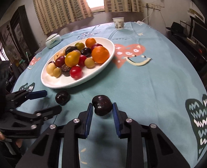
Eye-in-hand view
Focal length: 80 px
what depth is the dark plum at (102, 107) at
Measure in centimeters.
The dark plum at (102, 107) sits about 10.8 cm away.
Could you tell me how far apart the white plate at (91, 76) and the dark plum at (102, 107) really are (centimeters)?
Roughly 7.3 cm.
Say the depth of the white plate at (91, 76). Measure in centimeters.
16.0 cm.
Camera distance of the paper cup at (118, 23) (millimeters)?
Close to 386 mm.
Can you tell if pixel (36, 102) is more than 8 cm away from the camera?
yes
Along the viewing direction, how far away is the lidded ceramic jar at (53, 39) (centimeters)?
The camera is 44.5 cm from the lidded ceramic jar at (53, 39).
